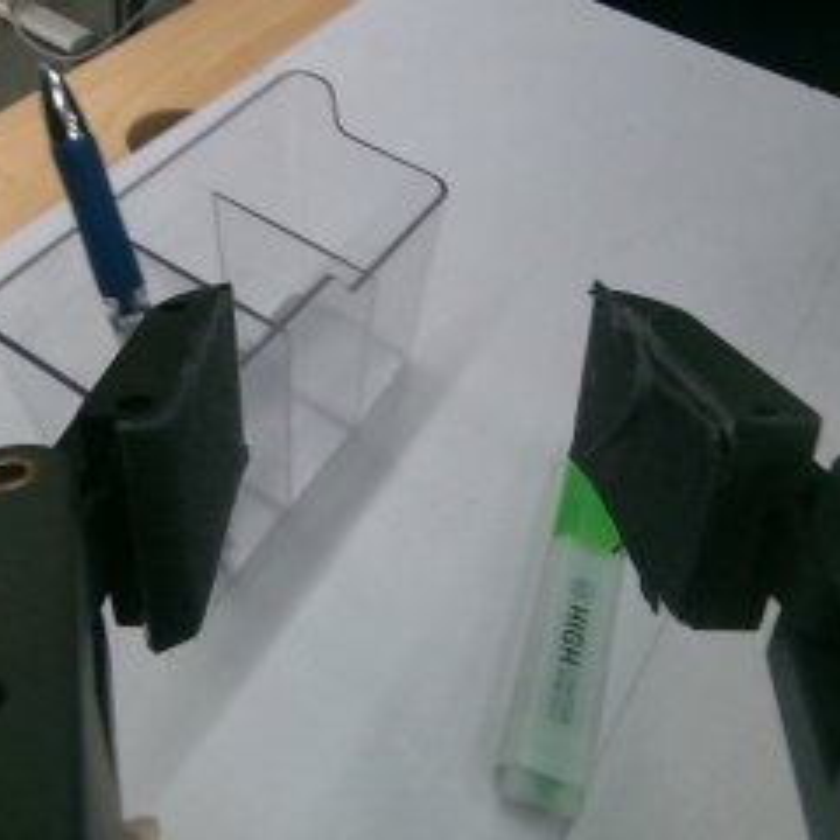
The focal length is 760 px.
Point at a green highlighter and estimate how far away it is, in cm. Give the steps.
Pixel: (547, 750)
Opposite edges: (528, 631), (606, 649)
Apparent size = √((606 - 528)² + (649 - 631)²) = 80 px
Actual size ≈ 2.4 cm
Depth = focal length × actual size / apparent size = 760 × 2.4 / 80 = 22.8 cm
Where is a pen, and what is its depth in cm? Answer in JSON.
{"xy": [75, 148], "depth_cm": 17.4}
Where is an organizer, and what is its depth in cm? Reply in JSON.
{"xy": [232, 201], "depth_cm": 24.0}
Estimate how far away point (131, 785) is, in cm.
21.0
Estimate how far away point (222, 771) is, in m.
0.214
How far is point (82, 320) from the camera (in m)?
0.202
